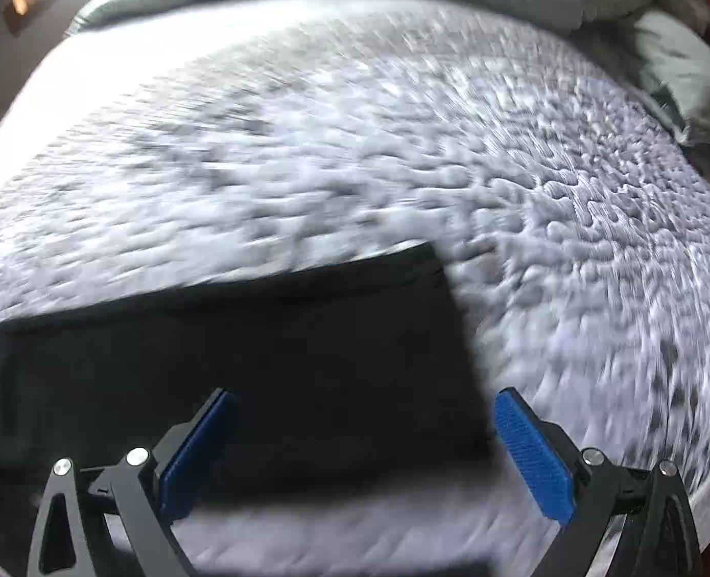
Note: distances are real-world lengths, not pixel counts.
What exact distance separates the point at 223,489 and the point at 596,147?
0.367m

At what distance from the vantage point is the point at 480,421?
13.3 centimetres

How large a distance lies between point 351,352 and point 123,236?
180mm

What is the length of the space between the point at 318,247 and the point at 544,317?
13.0cm

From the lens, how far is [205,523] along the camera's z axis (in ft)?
0.379

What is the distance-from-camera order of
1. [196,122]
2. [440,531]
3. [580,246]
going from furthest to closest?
[196,122], [580,246], [440,531]

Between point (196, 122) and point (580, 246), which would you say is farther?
point (196, 122)

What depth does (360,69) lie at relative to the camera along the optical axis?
23.3 cm

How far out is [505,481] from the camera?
4.93 inches

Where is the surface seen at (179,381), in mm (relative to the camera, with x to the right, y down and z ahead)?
(-85, 43, 130)

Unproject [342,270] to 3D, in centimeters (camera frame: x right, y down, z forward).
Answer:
(-0.6, -0.9, 15.1)

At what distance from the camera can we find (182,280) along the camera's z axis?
6.32 inches

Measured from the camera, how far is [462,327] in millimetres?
147

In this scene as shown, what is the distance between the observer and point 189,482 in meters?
0.066

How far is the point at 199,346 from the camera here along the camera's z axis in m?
0.136

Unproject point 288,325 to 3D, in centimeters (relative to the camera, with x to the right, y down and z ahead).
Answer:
(-3.0, 1.7, 14.0)

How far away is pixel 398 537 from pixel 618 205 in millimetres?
272

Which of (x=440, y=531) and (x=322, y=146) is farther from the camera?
(x=322, y=146)

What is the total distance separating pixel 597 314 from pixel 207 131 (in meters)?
0.310

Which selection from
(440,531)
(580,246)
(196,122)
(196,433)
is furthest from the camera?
(196,122)

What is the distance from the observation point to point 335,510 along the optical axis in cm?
12.1

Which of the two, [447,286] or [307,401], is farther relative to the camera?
[447,286]

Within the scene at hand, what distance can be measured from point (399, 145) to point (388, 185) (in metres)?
0.036
